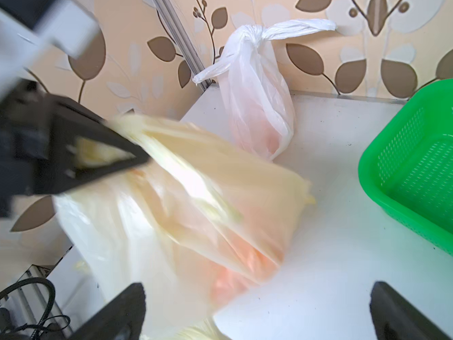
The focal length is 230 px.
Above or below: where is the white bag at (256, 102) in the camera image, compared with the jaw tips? above
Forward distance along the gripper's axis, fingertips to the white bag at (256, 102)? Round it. 0.41 m
